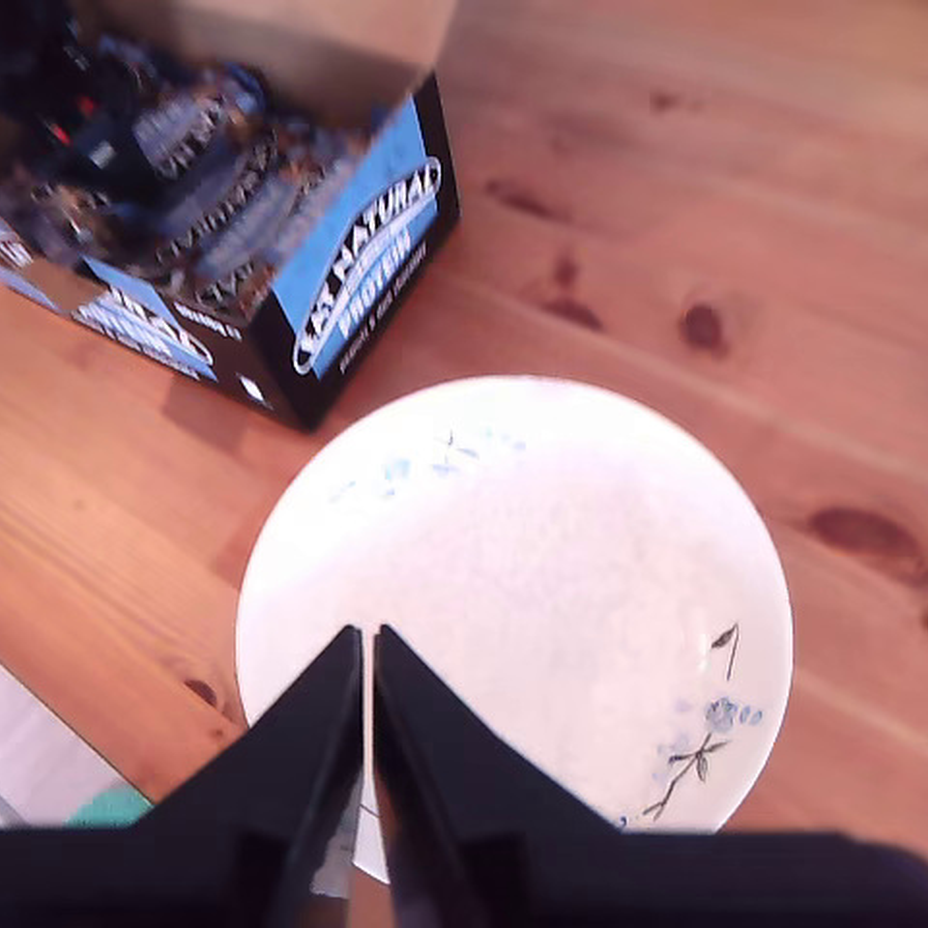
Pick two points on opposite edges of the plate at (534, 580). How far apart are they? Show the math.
Physical span ≈ 19.2 cm
Edges: (271, 513), (791, 658)
Apparent span = √((791 − 271)² + (658 − 513)²) = 540 px
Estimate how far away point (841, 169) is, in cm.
40.6
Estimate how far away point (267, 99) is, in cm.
45.7
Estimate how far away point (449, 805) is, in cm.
8.1
